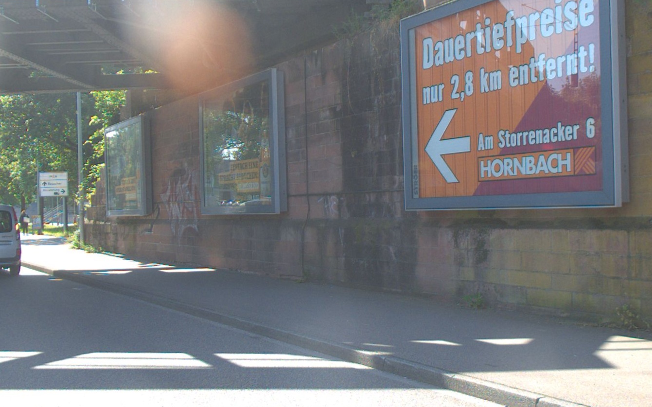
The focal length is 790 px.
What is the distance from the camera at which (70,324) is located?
1197 centimetres

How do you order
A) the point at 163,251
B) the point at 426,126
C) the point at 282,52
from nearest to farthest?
1. the point at 426,126
2. the point at 282,52
3. the point at 163,251

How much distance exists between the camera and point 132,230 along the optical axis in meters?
24.8

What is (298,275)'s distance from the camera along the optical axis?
1562cm

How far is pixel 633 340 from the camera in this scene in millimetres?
8547

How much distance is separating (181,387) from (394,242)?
600cm

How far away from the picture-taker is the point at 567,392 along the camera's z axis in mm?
6450

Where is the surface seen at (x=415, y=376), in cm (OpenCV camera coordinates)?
(84, 155, 738)

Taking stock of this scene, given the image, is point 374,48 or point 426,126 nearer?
point 426,126

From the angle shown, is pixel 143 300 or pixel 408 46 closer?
pixel 408 46

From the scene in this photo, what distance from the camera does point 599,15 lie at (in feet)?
29.6

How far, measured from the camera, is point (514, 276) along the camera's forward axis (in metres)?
10.5

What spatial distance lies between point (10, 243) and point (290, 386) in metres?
14.0

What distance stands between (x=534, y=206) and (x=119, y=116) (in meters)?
19.1

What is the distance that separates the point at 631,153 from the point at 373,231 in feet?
17.5

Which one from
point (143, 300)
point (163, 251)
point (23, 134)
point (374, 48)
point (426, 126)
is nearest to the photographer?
point (426, 126)

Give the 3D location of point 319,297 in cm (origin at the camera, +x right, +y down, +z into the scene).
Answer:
(-11, 156, 1358)

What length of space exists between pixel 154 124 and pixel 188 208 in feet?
11.3

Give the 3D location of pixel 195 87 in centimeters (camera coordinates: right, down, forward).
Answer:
(-383, -326, 2304)

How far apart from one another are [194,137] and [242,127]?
350cm

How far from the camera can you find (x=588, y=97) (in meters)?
9.14

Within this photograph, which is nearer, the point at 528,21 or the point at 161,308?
the point at 528,21

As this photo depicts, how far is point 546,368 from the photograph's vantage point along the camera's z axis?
7409 mm
